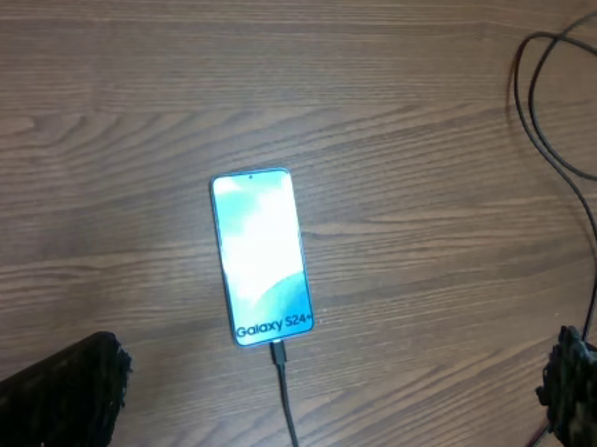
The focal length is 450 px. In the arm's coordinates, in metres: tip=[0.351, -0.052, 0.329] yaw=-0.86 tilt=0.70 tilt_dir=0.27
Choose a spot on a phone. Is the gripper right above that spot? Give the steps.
Phone: pixel (254, 203)
Going straight down, the gripper lands at: (217, 291)
Error right in the picture ≈ 0.029 m
Error up in the picture ≈ 0.082 m
Picture right, in the arm's axes = (cos(yaw), sin(yaw)) = (cos(-0.86), sin(-0.86)) = (0.652, -0.758)
Picture up, in the arm's axes = (-sin(yaw), cos(yaw)) = (0.758, 0.652)
Move = error right * picture right + error up * picture up = 0.029 * (0.652, -0.758) + 0.082 * (0.758, 0.652) = (0.081, 0.031) m
Target = tip + move = (0.351, -0.052) + (0.081, 0.031) = (0.432, -0.021) m
Distance to move = sqrt(0.081^2 + 0.031^2) = 0.087 m
Lined up (within 0.02 m)? 0.087 >= 0.02, so no
